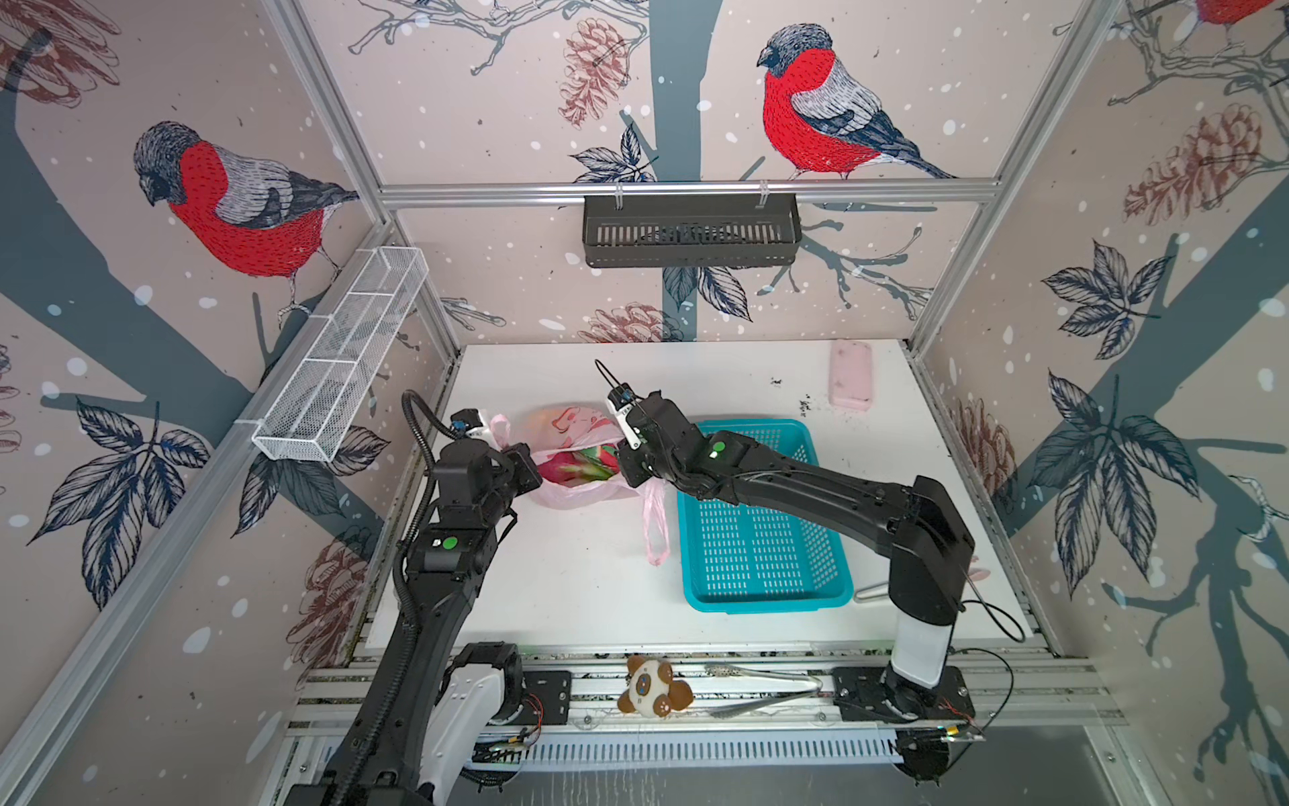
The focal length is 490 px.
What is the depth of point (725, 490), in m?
0.60
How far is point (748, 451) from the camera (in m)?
0.59
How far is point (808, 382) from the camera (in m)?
1.18
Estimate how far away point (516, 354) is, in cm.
125.0
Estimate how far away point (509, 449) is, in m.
0.70
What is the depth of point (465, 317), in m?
1.23
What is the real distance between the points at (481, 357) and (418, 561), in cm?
81.1
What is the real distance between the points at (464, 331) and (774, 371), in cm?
79.6
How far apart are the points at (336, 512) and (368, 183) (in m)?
0.61
